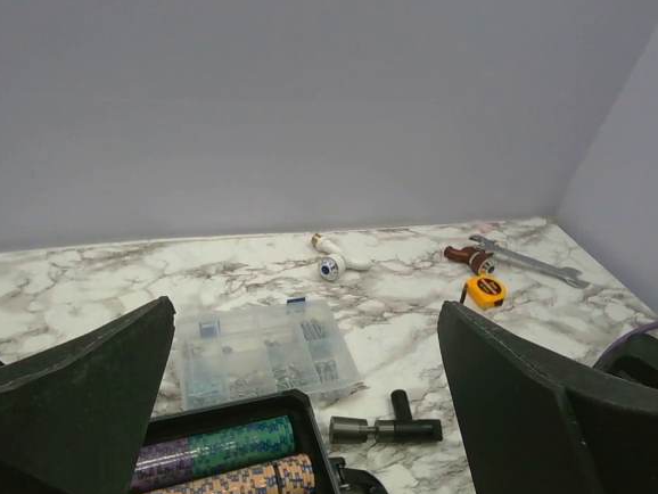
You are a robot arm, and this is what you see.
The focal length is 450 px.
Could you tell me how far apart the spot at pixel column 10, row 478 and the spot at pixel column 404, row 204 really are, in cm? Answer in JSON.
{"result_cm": 80.0}
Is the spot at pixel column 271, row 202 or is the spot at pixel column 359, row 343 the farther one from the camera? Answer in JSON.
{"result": "spot at pixel column 271, row 202"}
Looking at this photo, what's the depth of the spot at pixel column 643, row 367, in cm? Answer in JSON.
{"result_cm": 31.9}
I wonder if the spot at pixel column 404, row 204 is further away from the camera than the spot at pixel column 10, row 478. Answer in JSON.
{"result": true}
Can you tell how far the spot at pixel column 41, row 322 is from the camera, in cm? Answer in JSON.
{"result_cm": 56.8}
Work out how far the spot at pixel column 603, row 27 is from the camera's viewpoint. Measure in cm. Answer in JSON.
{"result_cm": 72.9}
